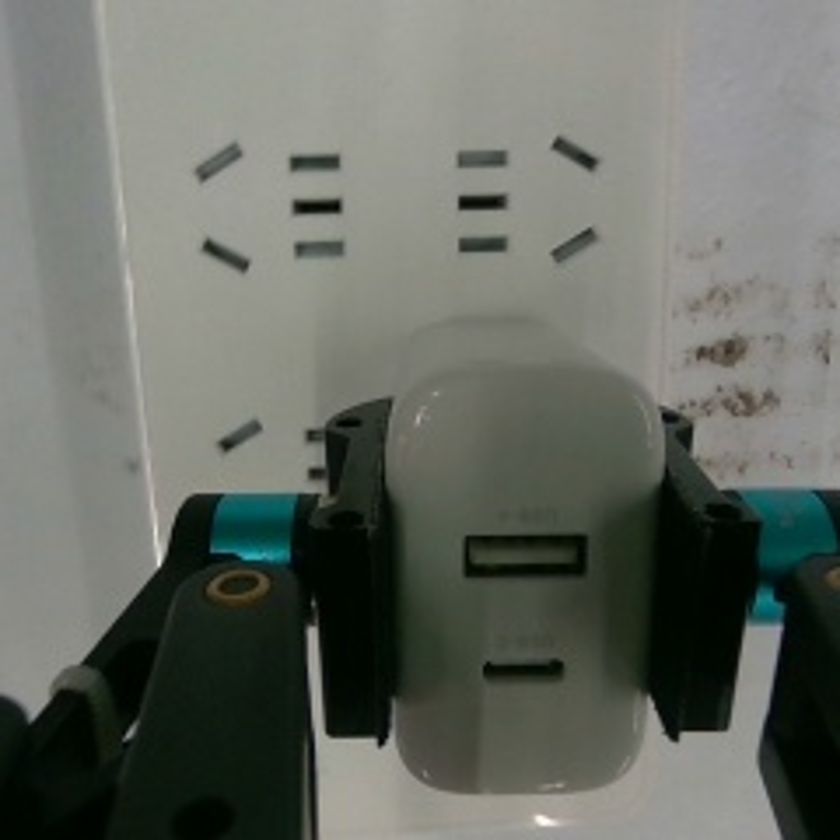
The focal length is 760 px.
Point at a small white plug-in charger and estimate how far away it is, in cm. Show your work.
Location: (523, 428)
Edge pixels: (397, 556), (652, 556)
Span in the image = 652 - 397 = 255 px
Physical span ~ 2.8 cm
Distance from the camera = focal length * physical span / span in the image = 760 * 2.8 / 255 = 8.3 cm
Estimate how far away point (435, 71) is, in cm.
11.2
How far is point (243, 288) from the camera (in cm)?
11.8
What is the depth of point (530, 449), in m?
0.080
